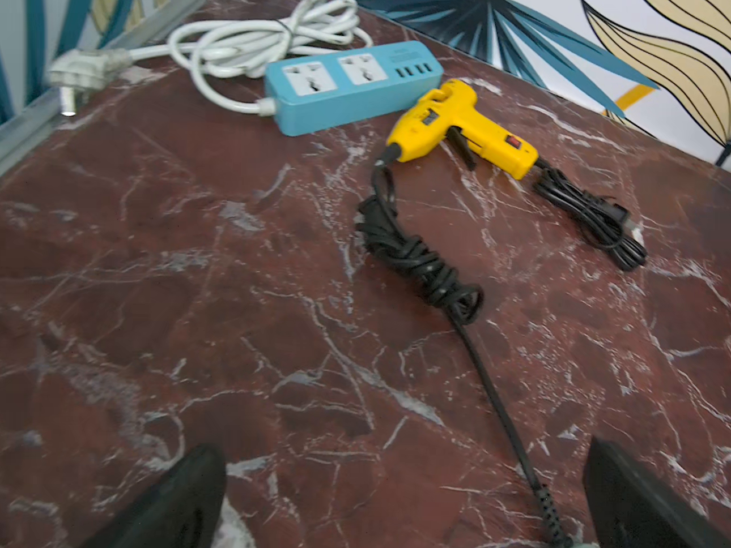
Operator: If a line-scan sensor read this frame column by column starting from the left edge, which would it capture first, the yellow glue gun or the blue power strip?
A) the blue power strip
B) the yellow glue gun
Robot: A
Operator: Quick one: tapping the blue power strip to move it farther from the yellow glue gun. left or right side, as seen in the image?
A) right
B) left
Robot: A
